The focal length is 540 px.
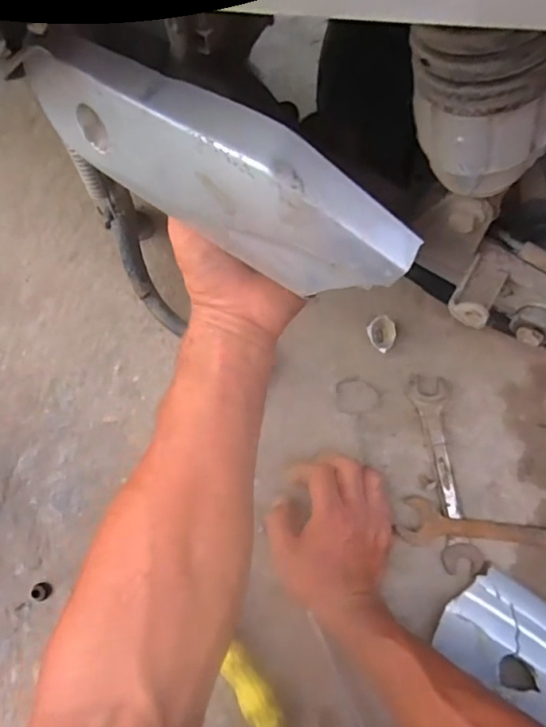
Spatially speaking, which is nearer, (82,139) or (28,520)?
(82,139)

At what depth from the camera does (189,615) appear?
282 mm

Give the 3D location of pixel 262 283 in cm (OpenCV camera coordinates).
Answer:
(-0.7, -5.2, 35.6)

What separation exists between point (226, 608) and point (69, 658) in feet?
0.264

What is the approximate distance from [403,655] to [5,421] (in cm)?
41.5

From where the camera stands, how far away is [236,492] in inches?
12.68

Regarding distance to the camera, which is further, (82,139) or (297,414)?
(297,414)

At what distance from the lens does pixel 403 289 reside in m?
0.564

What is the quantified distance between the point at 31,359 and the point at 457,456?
44.1cm

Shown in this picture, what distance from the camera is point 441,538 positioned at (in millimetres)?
516

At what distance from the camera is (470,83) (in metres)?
0.187

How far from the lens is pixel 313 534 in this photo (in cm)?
46.6

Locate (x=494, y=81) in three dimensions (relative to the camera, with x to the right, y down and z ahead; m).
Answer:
(0.075, -0.096, 0.184)

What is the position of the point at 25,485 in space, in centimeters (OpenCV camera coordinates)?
(-23.9, 11.8, 52.3)

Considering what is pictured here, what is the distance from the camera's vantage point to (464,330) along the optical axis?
1.842 ft

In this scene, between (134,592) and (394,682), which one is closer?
(134,592)

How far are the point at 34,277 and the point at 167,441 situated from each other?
0.342 m

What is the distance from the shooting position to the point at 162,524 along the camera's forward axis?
11.67 inches

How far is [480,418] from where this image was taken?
55.4cm

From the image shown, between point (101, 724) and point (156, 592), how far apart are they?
0.194ft

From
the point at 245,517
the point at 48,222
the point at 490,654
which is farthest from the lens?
the point at 48,222

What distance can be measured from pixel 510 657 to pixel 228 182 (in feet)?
1.561

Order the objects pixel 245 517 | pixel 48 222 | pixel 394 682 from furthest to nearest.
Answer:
pixel 48 222, pixel 394 682, pixel 245 517
